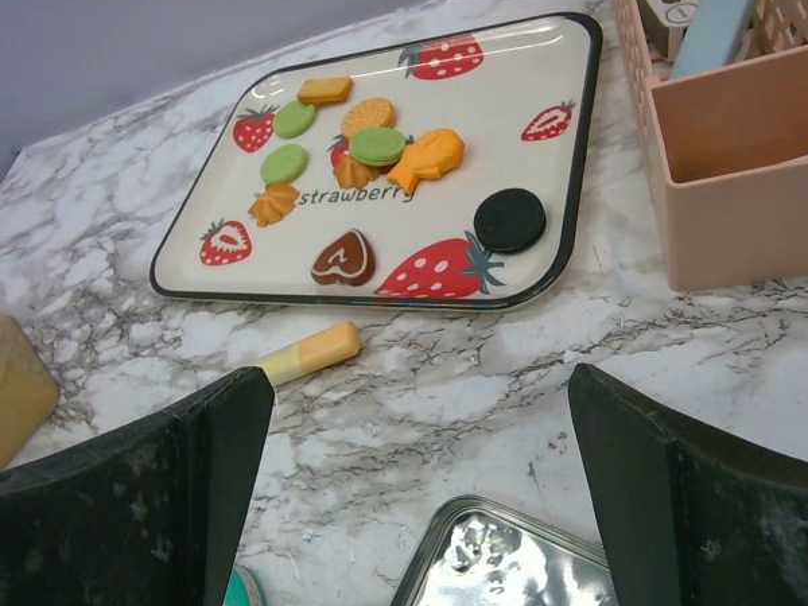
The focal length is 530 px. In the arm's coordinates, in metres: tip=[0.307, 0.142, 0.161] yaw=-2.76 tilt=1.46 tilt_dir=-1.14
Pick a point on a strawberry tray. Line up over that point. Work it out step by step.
Strawberry tray: at (509, 85)
Where the gripper would land: (533, 499)
Gap right in the image: about 0.019 m, ignoring height (the point only appears left of the landing spot because of the viewpoint)
Gap up in the image: about 0.308 m
Image right, in the arm's axes = (cos(yaw), sin(yaw)) = (cos(-2.76), sin(-2.76)) = (-0.928, -0.372)
Image up, in the arm's axes = (-sin(yaw), cos(yaw)) = (0.372, -0.928)
Move = gap right * image right + gap up * image up = 0.019 * (-0.928, -0.372) + 0.308 * (0.372, -0.928) = (0.097, -0.293) m
New position = tip + move = (0.307, 0.142) + (0.097, -0.293) = (0.404, -0.151) m
Distance to move = sqrt(0.097^2 + (-0.293)^2) = 0.309 m
Lined up to begin with (within 0.02 m)? 0.309 >= 0.02, so no
